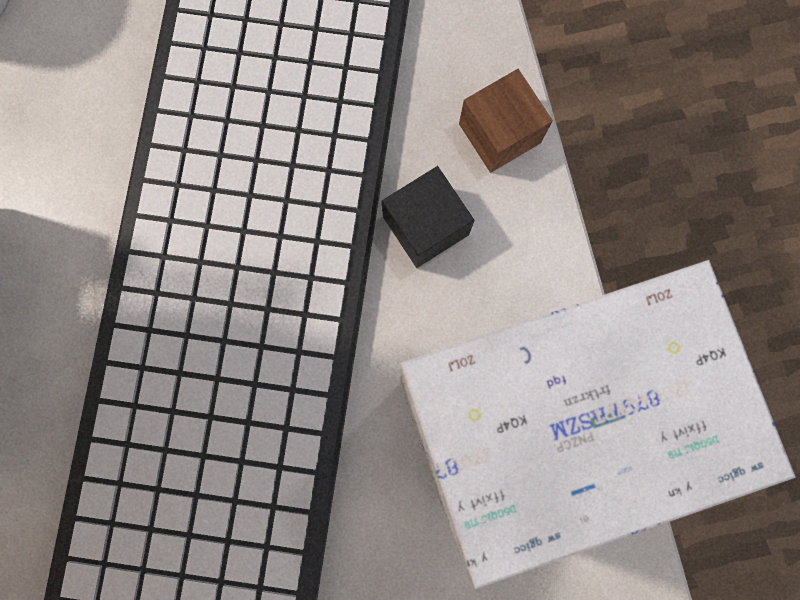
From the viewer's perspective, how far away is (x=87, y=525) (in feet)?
1.176

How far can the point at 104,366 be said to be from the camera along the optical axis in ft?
1.222

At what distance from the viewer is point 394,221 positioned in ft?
1.198

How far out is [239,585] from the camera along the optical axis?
1.172 feet

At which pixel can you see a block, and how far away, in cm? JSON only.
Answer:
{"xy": [504, 120], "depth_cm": 37.1}

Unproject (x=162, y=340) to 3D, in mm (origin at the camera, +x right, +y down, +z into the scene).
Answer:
(-119, 20, 371)

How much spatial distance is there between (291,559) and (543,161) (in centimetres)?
24.2

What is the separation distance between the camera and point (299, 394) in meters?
0.367

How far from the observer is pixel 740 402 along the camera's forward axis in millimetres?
205

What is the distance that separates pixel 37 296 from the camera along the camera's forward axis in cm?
39.2

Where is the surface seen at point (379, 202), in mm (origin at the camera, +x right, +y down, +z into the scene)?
(-11, -52, 399)

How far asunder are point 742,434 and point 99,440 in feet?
0.966

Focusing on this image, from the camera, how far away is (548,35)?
1190 millimetres

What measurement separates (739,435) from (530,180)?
0.222 m

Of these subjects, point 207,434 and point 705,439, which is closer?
point 705,439

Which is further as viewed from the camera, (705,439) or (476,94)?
(476,94)

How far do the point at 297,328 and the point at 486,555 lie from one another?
196mm

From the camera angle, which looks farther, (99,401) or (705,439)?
(99,401)
